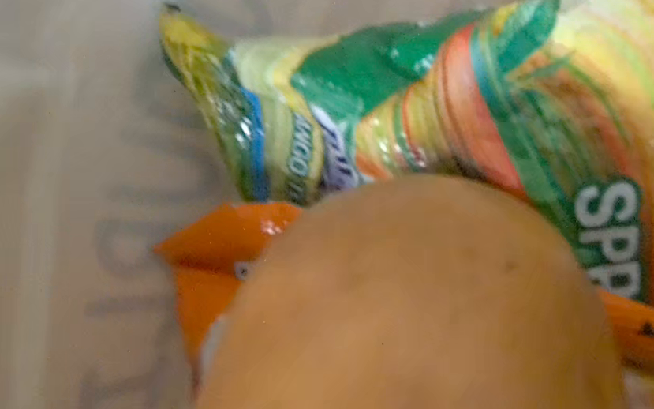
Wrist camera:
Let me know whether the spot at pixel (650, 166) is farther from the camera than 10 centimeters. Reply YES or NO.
NO
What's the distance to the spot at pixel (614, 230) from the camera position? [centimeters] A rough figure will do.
8 centimeters
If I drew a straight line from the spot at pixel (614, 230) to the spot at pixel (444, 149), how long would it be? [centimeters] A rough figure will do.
3 centimeters
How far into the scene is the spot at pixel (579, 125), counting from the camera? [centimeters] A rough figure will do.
8 centimeters
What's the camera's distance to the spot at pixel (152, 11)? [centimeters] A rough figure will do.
13 centimeters
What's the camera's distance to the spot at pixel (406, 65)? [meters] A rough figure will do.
0.10 meters
